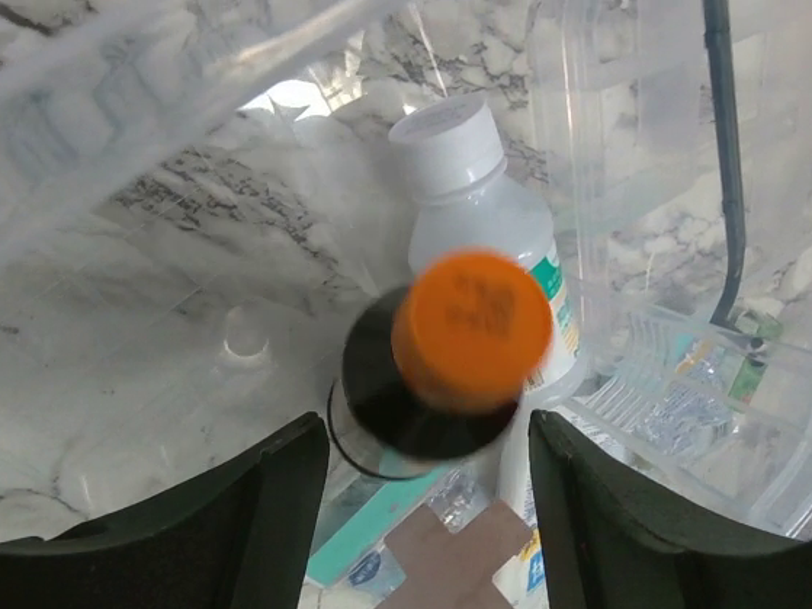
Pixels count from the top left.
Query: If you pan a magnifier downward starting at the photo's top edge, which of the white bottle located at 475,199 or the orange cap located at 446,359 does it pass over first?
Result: The white bottle
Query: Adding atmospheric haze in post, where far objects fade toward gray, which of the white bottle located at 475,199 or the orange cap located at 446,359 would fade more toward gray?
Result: The white bottle
